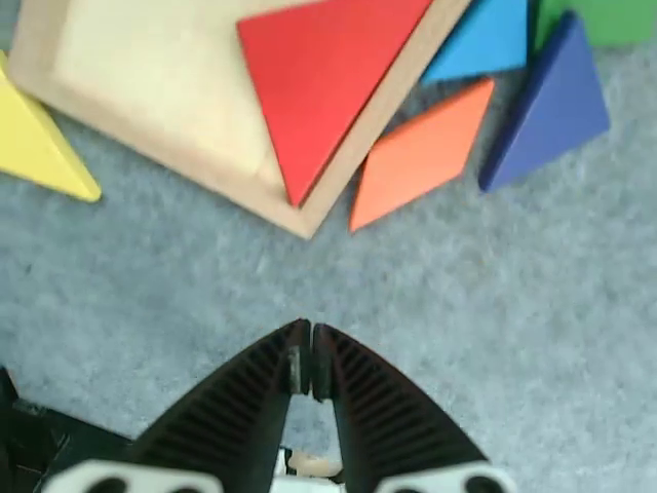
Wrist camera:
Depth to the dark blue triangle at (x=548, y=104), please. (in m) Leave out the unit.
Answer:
0.152
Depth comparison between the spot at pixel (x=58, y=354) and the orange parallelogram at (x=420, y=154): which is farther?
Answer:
spot at pixel (x=58, y=354)
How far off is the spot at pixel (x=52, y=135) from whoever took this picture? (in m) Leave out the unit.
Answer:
0.170
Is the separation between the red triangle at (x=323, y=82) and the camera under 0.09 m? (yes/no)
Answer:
no
